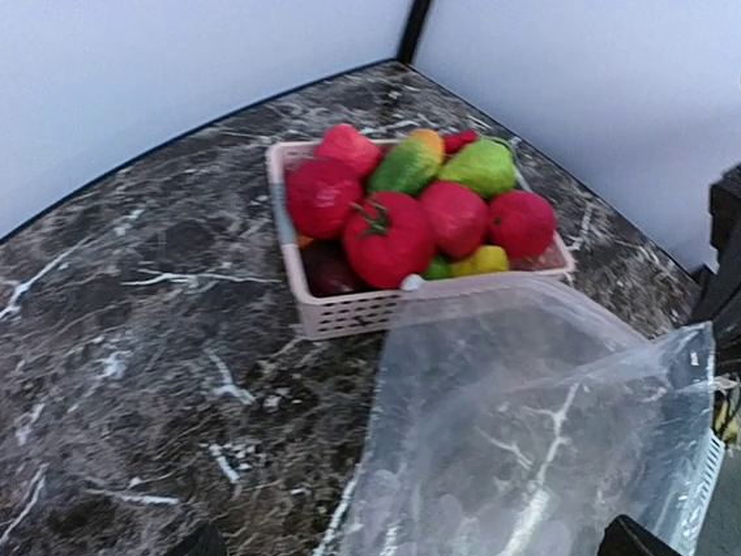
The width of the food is 7.2 centimeters.
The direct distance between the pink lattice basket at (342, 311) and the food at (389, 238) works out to 8.0 centimeters.
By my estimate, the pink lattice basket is 38.5 centimeters from the camera.
